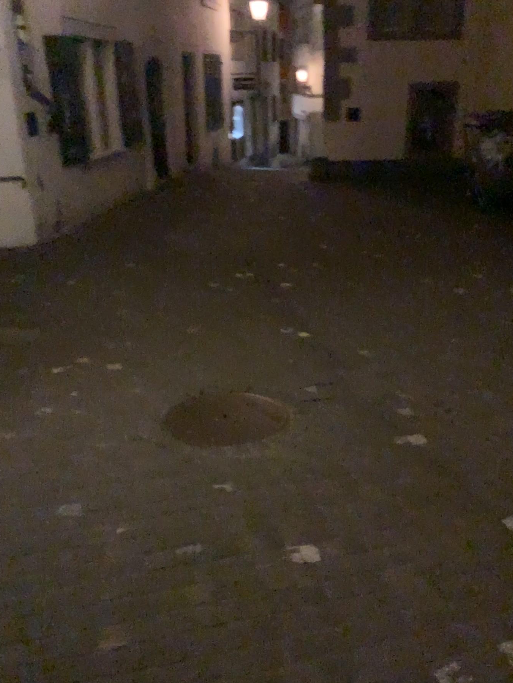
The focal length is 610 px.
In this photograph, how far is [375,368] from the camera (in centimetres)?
402

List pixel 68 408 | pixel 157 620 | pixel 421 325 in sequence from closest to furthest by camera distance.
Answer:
pixel 157 620, pixel 68 408, pixel 421 325

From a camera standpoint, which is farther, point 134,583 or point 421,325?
point 421,325

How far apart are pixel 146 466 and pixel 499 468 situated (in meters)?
1.63

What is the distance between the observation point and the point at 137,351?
15.0ft

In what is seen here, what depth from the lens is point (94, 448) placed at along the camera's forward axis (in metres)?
3.09

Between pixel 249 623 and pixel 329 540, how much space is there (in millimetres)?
523

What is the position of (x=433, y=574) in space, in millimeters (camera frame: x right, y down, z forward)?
(603, 798, 2094)

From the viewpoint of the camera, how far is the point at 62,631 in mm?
1868

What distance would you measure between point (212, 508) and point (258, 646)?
779 mm

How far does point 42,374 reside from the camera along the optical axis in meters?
4.25

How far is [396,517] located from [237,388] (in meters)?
1.60

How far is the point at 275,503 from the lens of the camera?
2560mm

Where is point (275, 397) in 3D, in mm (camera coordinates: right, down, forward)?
(113, 336, 3681)

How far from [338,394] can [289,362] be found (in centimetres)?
62

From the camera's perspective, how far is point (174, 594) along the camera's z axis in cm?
202

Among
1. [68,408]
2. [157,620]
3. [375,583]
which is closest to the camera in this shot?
[157,620]

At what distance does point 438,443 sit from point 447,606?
3.89 ft

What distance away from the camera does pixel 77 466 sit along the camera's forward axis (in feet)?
9.55

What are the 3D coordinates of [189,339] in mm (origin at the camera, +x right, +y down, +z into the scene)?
(-524, -12, 4764)

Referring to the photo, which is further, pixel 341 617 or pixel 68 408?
pixel 68 408

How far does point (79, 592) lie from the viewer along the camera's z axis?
204cm
